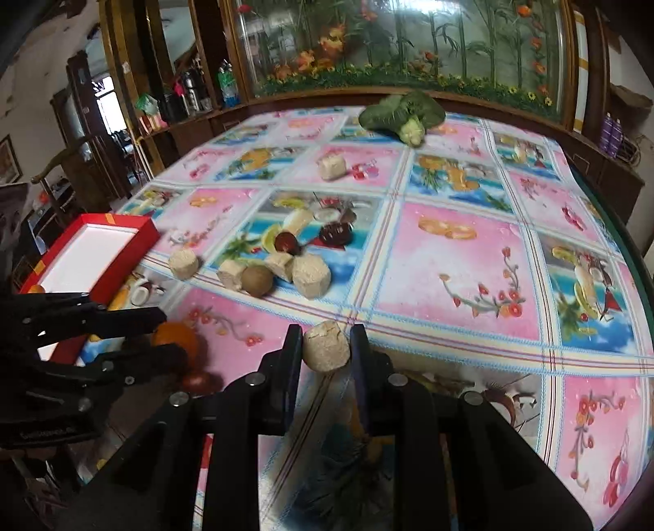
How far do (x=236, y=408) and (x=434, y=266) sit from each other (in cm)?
16.2

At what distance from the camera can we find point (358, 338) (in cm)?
10.7

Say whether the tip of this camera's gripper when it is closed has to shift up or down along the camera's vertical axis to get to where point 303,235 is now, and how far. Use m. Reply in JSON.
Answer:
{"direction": "up", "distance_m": 0.066}

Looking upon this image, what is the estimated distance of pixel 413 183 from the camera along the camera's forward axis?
0.850 ft

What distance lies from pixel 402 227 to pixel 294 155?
232mm

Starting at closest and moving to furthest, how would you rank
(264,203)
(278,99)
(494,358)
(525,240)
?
(494,358) → (525,240) → (264,203) → (278,99)

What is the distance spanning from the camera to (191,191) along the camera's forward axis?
332 mm

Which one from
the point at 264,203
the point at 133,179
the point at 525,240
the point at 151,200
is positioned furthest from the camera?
the point at 133,179

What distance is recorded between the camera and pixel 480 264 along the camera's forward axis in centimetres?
17.1

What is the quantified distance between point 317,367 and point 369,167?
26.3cm

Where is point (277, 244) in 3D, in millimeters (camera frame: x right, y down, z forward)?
(-37, -20, 198)

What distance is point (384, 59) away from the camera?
0.90m

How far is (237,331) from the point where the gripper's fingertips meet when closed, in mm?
67

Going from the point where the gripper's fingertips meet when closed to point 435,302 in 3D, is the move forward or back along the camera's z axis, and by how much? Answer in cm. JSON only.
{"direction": "forward", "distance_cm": 2.7}

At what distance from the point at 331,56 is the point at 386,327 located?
53.71 inches

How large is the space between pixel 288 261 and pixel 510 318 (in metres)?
0.16

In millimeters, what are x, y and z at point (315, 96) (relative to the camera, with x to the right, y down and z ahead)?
(-46, -899, 1083)

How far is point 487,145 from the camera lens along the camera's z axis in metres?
0.33

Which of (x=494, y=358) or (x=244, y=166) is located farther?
(x=244, y=166)

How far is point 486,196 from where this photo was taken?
0.23m

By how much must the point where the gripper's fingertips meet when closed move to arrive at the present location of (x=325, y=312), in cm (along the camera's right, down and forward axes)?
(-0.1, -0.9, 3.3)

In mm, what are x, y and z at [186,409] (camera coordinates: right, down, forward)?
(-43, 43, 60)

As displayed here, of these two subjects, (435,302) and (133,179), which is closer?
(435,302)

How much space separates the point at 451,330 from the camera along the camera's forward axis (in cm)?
14.0

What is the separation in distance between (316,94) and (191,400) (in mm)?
1360

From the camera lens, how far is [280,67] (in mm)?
1063

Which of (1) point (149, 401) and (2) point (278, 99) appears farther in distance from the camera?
(2) point (278, 99)
